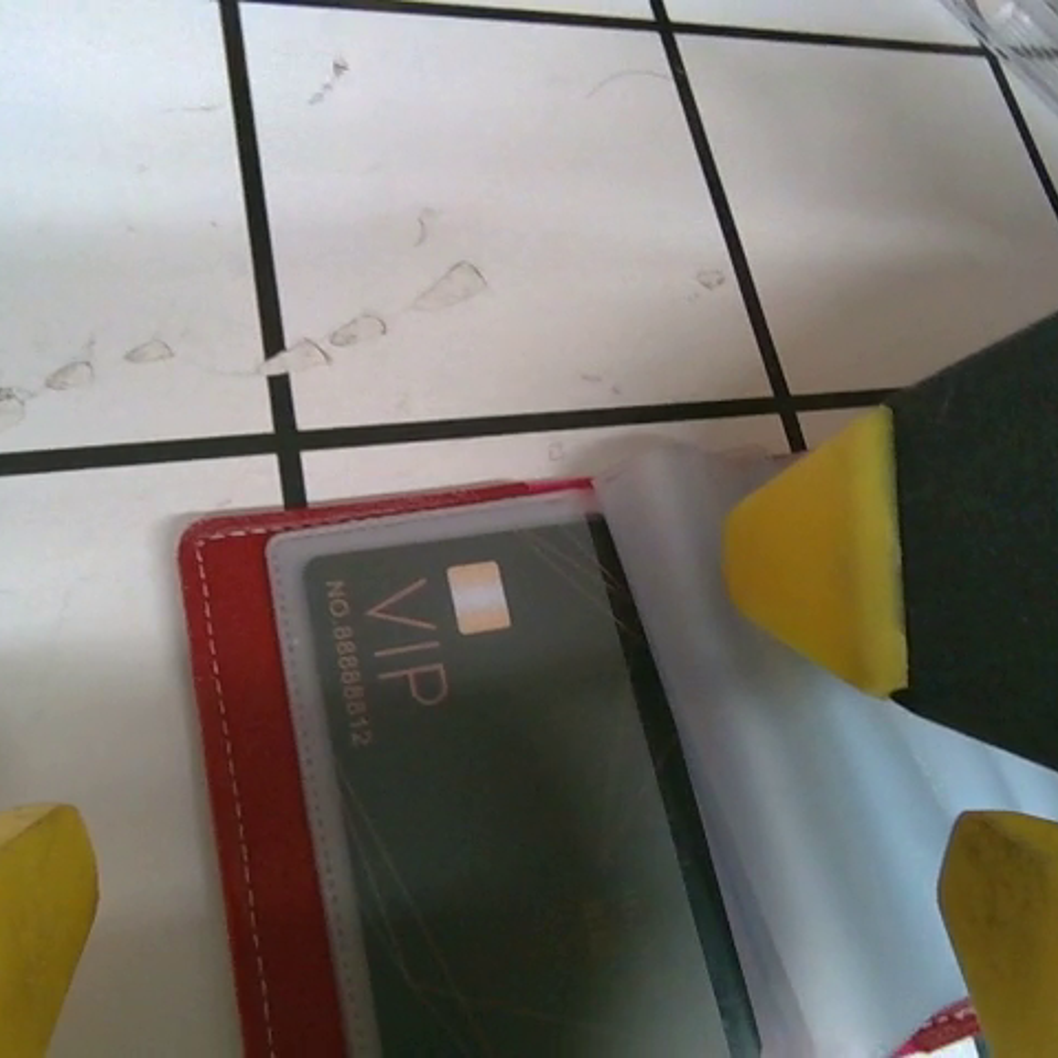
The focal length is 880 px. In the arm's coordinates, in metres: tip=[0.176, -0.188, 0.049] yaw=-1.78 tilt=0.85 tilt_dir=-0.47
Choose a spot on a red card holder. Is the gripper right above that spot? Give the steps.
Red card holder: pixel (285, 986)
Where the gripper would land: (440, 852)
Offset right in the picture ≈ -0.021 m
Offset up in the picture ≈ -0.018 m
Picture right, in the arm's axes = (cos(yaw), sin(yaw)) = (cos(-1.78), sin(-1.78)) = (-0.208, -0.978)
Picture up, in the arm's axes = (-sin(yaw), cos(yaw)) = (0.978, -0.208)
Move = offset right × picture right + offset up × picture up = -0.021 × (-0.208, -0.978) + (-0.018) × (0.978, -0.208) = (-0.013, 0.024) m
Goal = tip + move = (0.176, -0.188) + (-0.013, 0.024) = (0.163, -0.164) m
Distance to move = √((-0.013)² + 0.024²) = 0.027 m
Lined up (within 0.02 m)? 0.027 ≥ 0.02, so no
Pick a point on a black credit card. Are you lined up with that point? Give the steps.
Black credit card: pixel (541, 913)
Where the gripper would land: (440, 852)
Offset right in the picture ≈ 0.016 m
Offset up in the picture ≈ -0.009 m
Picture right, in the arm's axes = (cos(yaw), sin(yaw)) = (cos(-1.78), sin(-1.78)) = (-0.208, -0.978)
Picture up, in the arm's axes = (-sin(yaw), cos(yaw)) = (0.978, -0.208)
Move = offset right × picture right + offset up × picture up = 0.016 × (-0.208, -0.978) + (-0.009) × (0.978, -0.208) = (-0.012, -0.014) m
Goal = tip + move = (0.176, -0.188) + (-0.012, -0.014) = (0.164, -0.202) m
Distance to move = √((-0.012)² + (-0.014)²) = 0.018 m
Lined up (within 0.02 m)? 0.018 < 0.02, so yes
